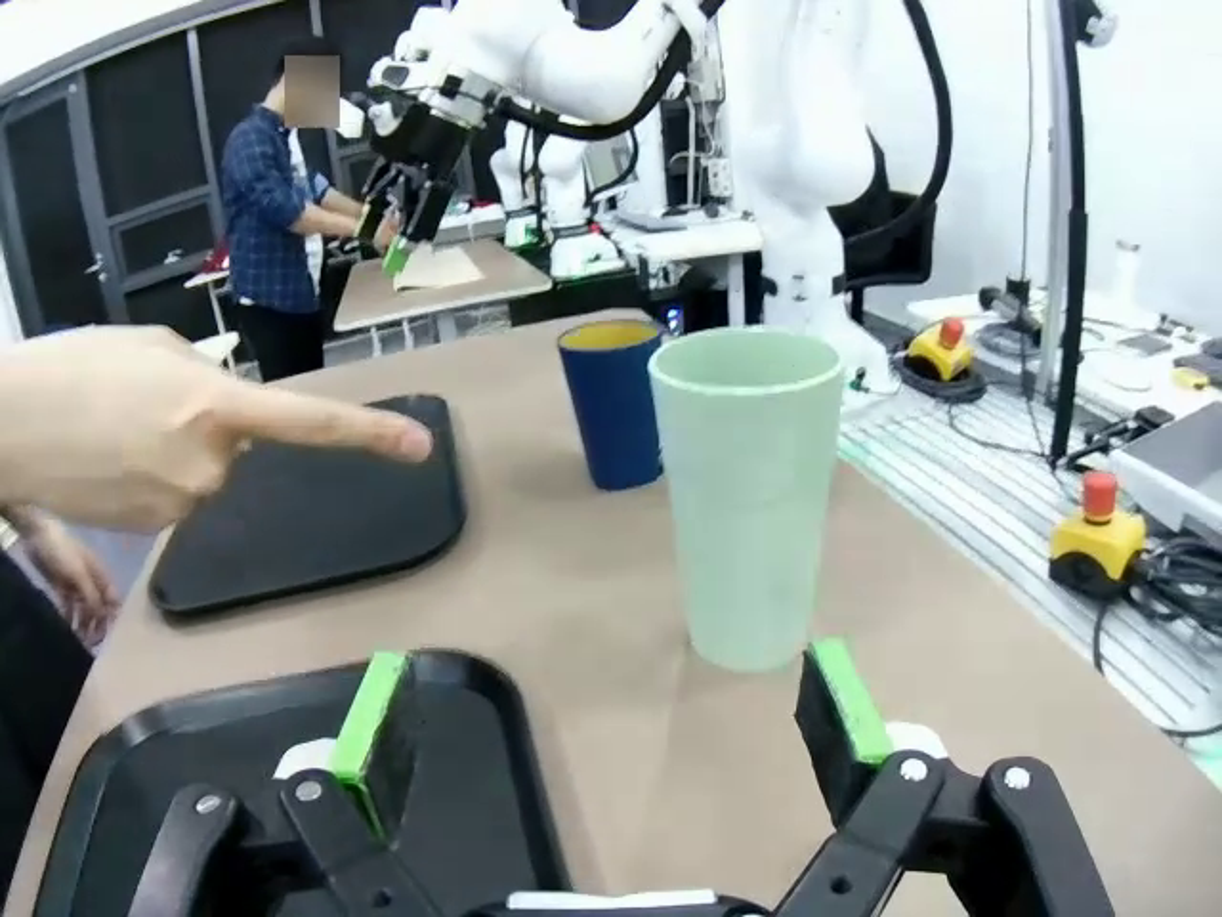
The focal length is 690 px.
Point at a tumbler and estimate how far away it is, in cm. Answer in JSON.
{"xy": [749, 499], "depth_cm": 29.2}
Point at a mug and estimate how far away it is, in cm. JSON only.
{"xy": [611, 402], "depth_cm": 49.8}
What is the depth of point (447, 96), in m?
0.600
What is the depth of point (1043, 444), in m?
0.813
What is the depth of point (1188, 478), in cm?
58.0
